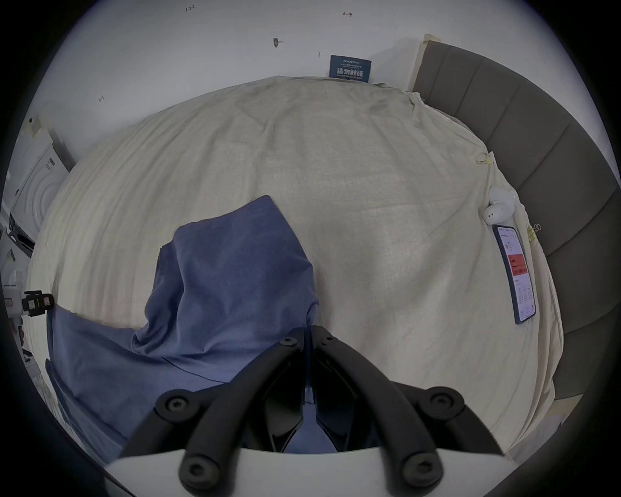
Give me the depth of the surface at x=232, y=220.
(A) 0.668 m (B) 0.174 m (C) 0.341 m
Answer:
B
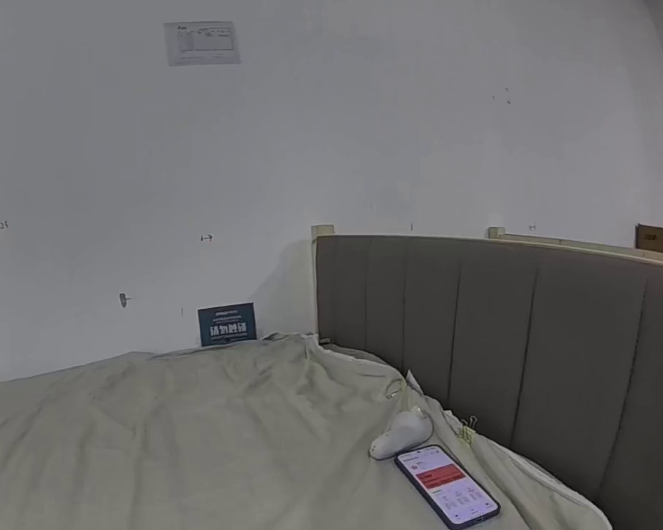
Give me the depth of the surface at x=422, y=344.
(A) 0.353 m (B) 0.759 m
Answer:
B
